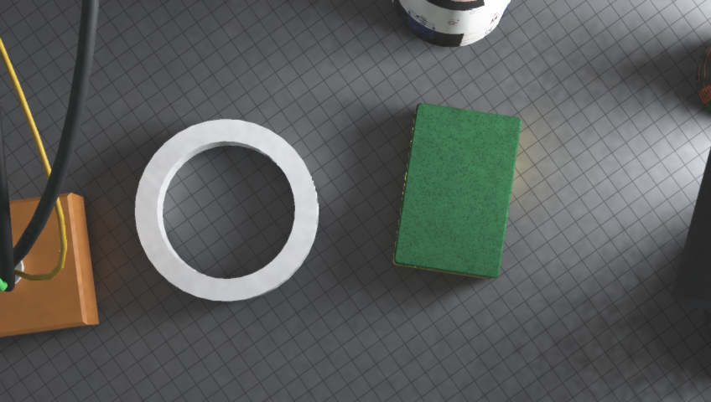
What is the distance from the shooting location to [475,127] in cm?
91.3

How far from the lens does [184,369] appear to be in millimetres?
937

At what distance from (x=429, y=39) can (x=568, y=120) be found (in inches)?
3.62

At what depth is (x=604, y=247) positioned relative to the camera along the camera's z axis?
0.939 metres

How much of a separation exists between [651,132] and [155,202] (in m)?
0.281

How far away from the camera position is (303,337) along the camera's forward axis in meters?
0.938

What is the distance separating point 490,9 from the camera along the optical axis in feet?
2.769

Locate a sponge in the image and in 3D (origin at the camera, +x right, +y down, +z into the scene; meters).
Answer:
[457, 191], at (0.056, -0.005, 0.911)

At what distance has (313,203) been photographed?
36.15 inches

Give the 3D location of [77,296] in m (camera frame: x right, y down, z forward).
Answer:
(-0.149, 0.051, 0.898)

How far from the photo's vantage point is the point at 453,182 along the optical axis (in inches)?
35.87

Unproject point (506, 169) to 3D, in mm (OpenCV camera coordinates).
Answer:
(82, -17, 911)

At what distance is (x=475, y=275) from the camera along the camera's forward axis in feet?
2.987

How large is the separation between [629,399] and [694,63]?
0.634 feet

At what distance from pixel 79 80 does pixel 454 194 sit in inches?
9.42
